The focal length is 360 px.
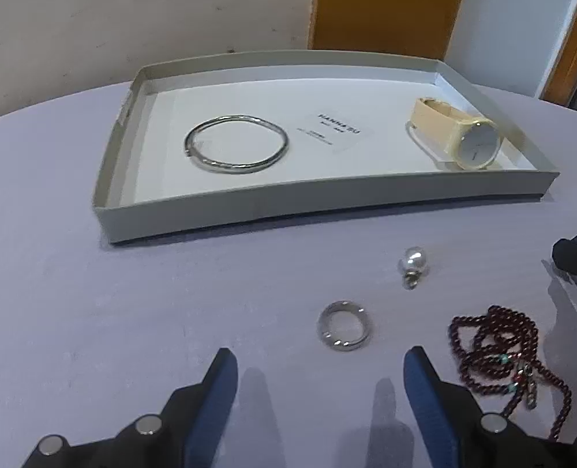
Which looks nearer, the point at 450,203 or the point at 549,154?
the point at 450,203

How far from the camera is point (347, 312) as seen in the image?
0.153 metres

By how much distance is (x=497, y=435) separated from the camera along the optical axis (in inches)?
2.40

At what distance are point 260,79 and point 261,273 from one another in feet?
0.703

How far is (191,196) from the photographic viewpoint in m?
0.160

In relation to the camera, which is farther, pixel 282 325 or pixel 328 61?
pixel 328 61

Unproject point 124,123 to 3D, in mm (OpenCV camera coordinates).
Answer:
(-114, -78, 220)

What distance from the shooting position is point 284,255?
174mm

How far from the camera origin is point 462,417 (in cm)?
7.2

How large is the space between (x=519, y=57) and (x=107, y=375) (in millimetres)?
552

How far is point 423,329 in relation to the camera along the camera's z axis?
14.8 cm

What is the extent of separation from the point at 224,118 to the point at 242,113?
0.016 metres

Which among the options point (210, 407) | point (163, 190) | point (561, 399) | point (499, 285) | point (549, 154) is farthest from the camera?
point (549, 154)

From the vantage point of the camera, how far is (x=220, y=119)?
10.02 inches

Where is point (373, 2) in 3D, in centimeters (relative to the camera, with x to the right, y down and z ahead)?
(8.1, -24.6, 30.7)

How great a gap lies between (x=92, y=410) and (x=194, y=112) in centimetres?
22.3

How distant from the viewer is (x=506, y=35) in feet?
1.130

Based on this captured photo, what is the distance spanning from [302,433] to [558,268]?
18.4cm

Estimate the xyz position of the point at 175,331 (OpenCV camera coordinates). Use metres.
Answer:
(-0.049, 0.041, 0.144)

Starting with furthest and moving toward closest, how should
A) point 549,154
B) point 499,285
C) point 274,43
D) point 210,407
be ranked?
point 274,43, point 549,154, point 499,285, point 210,407

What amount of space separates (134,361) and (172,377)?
0.062 ft

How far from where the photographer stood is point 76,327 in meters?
0.141

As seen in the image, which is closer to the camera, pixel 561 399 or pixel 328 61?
pixel 561 399
